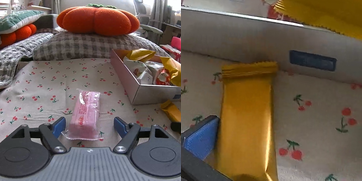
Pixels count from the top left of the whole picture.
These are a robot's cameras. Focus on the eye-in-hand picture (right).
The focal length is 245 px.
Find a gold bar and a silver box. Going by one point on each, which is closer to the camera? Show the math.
Gold bar: at (247, 121), depth ~ 13.6 cm
Silver box: at (326, 59), depth ~ 16.1 cm
Comparison: 13.6 < 16.1
Closer: gold bar
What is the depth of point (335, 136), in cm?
14.6
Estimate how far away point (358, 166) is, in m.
0.133
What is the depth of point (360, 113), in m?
0.158
